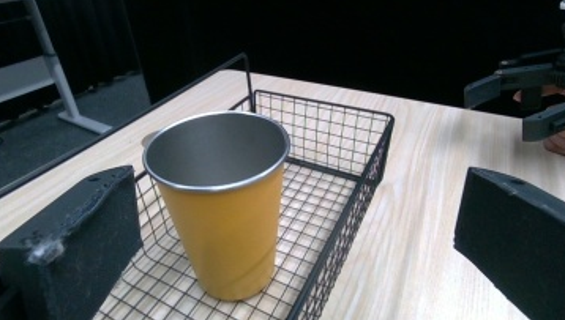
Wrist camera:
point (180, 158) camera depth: 23 centimetres
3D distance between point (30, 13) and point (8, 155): 71 centimetres
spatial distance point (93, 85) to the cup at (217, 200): 259 centimetres
